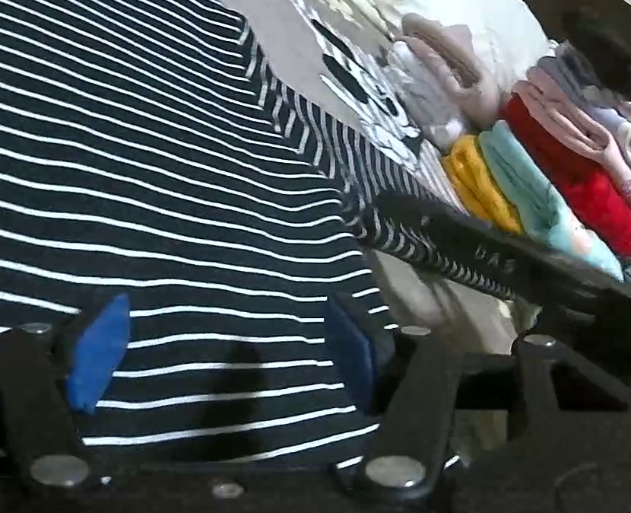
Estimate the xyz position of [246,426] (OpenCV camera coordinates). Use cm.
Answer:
(-2.0, 5.3, 17.0)

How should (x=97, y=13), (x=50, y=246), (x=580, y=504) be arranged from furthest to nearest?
(x=97, y=13) → (x=50, y=246) → (x=580, y=504)

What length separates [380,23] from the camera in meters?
0.948

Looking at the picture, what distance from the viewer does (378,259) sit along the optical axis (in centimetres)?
34.4

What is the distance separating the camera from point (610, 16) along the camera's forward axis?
1.332 metres

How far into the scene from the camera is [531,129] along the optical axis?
0.578 metres

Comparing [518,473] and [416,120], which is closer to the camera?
[518,473]

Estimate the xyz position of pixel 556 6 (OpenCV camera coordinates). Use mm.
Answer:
(728, -687, 1431)

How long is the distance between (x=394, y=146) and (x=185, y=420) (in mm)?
426

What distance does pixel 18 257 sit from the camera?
0.462 ft

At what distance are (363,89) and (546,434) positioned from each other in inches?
21.66

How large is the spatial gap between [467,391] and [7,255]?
0.394ft

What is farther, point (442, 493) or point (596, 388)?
point (596, 388)

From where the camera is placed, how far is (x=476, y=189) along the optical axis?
61.7 cm

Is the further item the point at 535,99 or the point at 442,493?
the point at 535,99

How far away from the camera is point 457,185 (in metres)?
0.637

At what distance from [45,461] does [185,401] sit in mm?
99

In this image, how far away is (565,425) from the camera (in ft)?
0.236

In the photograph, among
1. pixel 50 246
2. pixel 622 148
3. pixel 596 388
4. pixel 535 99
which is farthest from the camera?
pixel 535 99

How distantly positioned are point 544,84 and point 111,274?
556 millimetres

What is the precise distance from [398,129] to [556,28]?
113.0cm

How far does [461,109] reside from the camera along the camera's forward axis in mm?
644

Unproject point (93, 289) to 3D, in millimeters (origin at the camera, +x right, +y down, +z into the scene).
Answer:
(-64, 11, 156)
